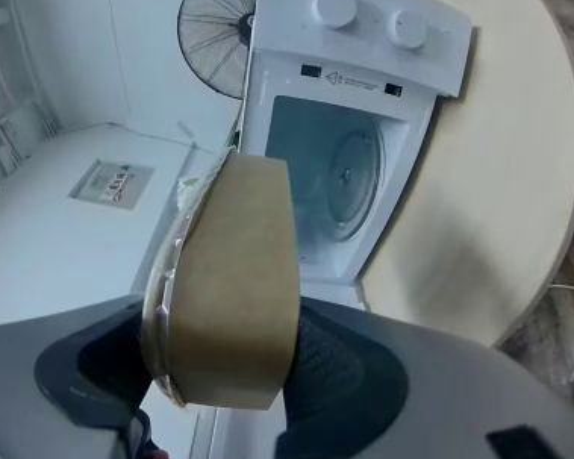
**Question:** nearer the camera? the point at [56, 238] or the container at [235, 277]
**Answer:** The container at [235, 277].

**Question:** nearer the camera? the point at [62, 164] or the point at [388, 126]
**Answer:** The point at [388, 126].

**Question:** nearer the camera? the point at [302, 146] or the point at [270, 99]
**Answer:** The point at [270, 99].

